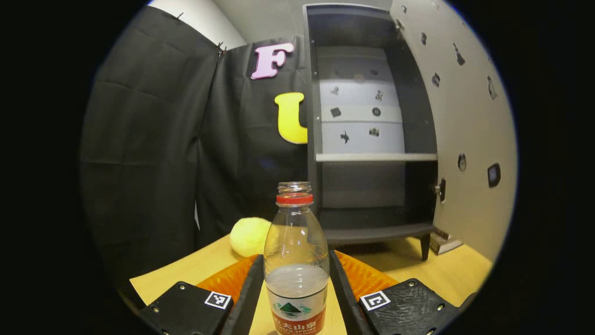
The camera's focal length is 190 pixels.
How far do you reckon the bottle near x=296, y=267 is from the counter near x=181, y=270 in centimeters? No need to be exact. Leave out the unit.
51
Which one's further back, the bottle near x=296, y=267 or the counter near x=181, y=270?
counter
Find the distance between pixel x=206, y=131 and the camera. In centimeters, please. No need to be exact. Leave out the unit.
103
